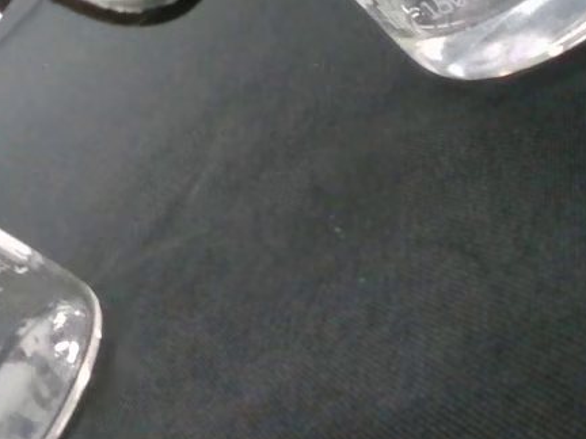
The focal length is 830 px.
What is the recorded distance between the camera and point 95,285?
0.717 feet

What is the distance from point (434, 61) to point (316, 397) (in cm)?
6.2

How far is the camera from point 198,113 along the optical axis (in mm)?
240

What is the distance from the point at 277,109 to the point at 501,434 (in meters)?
0.12

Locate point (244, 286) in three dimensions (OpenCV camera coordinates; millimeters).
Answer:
(-9, 13, 163)

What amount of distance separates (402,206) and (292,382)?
35 millimetres

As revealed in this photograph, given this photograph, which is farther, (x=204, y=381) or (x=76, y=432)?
(x=76, y=432)

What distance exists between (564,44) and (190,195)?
10.7cm

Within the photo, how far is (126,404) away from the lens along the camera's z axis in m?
0.17

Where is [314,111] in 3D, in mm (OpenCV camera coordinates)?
(5, -25, 187)

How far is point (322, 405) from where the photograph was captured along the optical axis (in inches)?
4.96

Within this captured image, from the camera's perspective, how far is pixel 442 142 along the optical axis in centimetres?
14.3

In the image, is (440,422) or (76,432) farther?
(76,432)

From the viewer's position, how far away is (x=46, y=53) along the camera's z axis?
0.48 metres

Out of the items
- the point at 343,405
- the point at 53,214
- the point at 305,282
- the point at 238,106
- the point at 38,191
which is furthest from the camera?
the point at 38,191

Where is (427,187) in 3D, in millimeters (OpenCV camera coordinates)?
(23, -5, 138)

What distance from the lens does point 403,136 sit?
153 mm

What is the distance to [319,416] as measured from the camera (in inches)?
4.92

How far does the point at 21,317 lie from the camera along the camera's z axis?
18.4 cm

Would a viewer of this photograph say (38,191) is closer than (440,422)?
No

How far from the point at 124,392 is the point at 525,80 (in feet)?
0.33

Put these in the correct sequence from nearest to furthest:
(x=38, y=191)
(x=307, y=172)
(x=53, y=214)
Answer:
(x=307, y=172) < (x=53, y=214) < (x=38, y=191)
